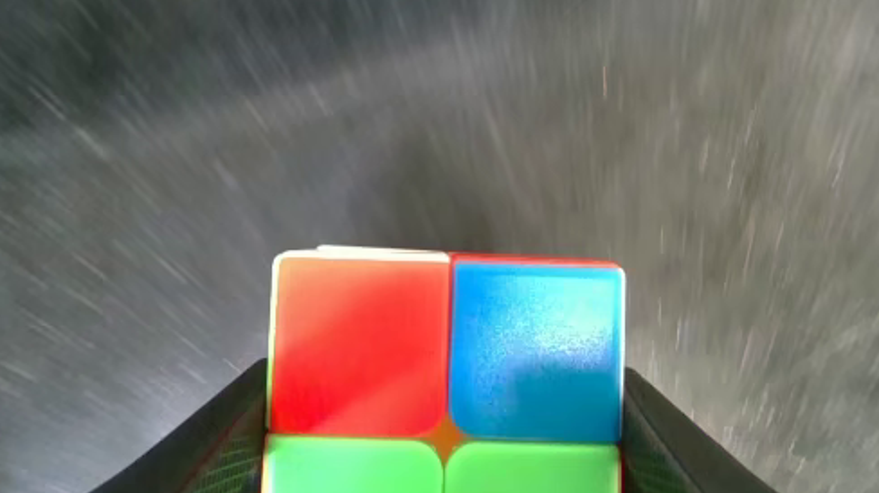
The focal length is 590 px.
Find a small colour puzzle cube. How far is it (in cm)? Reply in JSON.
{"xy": [445, 353], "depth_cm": 8.4}
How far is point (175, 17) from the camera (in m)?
0.19
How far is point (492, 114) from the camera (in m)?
0.18
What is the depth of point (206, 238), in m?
0.18
